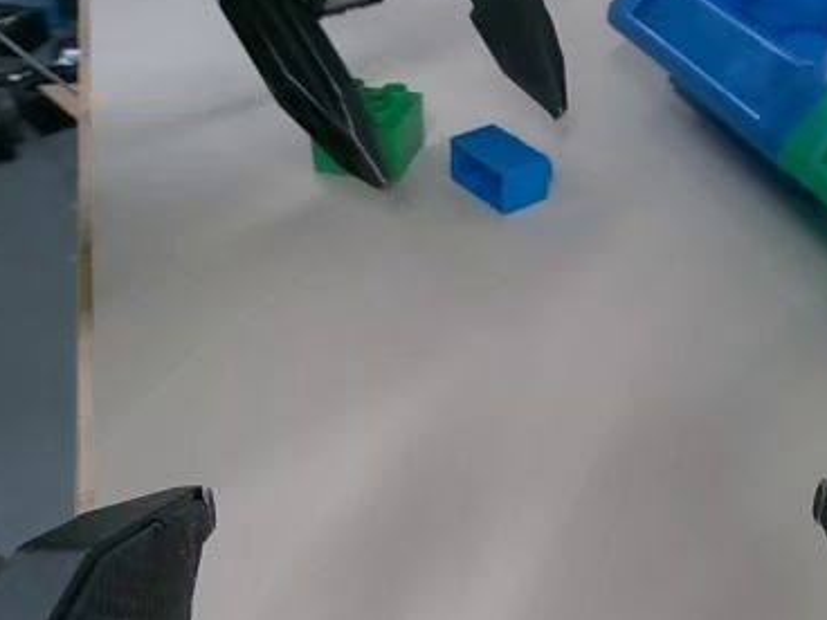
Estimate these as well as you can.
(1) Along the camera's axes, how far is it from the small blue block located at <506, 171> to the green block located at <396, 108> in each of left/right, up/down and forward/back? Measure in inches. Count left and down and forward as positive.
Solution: [1.4, -1.0, 0.6]
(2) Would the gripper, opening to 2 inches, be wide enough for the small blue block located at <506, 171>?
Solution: Yes
